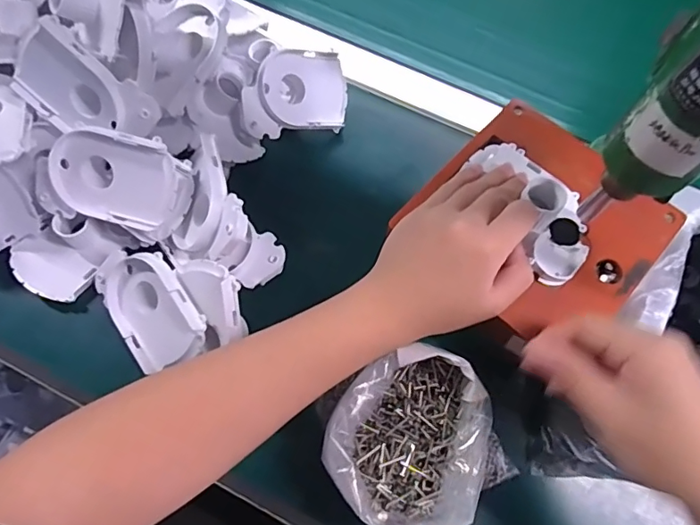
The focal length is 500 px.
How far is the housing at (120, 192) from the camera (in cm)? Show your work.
Endpoints: (50, 148), (188, 209)
Real span: about 11.1 cm
Span in the image = sqrt((188 - 50)^2 + (209 - 148)^2) = 151 px
Depth = focal length * real span / span in the image = 500 * 11.1 / 151 = 36.8 cm
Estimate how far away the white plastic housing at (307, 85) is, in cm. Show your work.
Endpoints: (257, 89), (346, 89)
Real span: about 7.7 cm
Span in the image = 346 - 257 = 89 px
Depth = focal length * real span / span in the image = 500 * 7.7 / 89 = 43.3 cm
